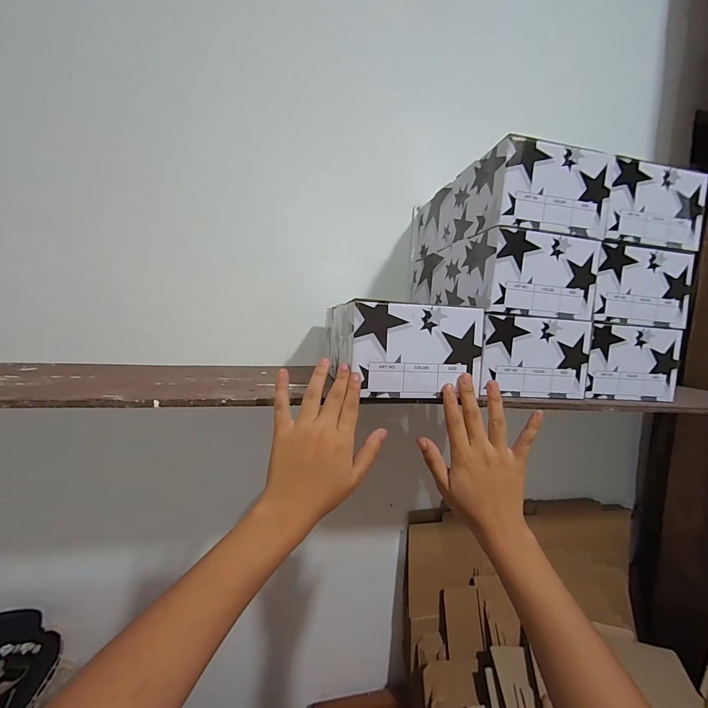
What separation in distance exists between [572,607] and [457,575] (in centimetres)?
50.6

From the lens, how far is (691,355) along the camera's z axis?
2.317 feet

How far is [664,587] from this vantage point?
0.770 m

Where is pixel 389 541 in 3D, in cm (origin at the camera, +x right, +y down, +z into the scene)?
(7.6, 40.0, 76.7)

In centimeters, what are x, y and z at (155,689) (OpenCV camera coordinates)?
(-12.0, 20.2, 21.6)

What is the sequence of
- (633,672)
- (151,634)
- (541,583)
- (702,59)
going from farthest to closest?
(702,59), (633,672), (541,583), (151,634)

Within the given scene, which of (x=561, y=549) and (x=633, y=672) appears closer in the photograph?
(x=633, y=672)

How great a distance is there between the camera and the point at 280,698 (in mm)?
751

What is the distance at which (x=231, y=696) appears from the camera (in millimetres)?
726

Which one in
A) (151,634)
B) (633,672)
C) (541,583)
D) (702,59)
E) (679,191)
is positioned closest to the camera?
(151,634)

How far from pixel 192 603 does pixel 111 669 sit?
0.051m

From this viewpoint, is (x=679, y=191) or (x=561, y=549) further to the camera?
(x=561, y=549)

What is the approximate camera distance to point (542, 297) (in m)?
0.443

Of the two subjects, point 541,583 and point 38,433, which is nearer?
point 541,583

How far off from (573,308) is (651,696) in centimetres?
72.1

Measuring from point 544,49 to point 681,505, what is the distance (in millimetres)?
1011

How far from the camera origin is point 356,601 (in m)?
0.775

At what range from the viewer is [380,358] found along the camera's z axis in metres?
0.378

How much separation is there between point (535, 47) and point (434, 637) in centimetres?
125.9

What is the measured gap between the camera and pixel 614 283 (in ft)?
1.535

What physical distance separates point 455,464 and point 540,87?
0.902 m

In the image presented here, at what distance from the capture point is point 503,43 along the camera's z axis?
791mm

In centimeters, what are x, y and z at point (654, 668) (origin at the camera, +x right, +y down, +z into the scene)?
(54.3, 56.7, 64.8)
